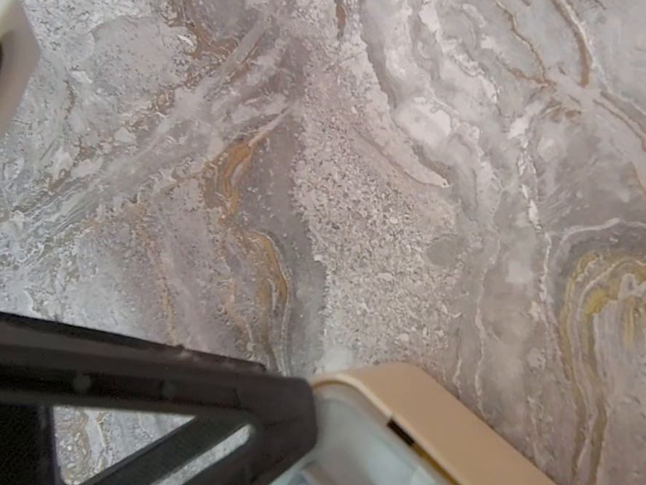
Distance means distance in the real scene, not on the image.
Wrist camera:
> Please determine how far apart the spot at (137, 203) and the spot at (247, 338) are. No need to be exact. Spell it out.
Eight centimetres
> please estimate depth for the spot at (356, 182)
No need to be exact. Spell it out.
Twenty centimetres
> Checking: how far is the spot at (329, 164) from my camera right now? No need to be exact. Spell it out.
Twenty centimetres
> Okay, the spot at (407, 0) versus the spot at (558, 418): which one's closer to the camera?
The spot at (558, 418)
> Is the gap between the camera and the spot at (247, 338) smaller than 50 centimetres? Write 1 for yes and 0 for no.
1
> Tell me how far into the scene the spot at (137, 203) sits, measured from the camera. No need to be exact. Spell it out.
Twenty-four centimetres
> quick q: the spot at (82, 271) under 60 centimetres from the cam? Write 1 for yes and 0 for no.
1
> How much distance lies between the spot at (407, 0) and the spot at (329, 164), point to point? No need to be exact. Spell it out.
Seven centimetres
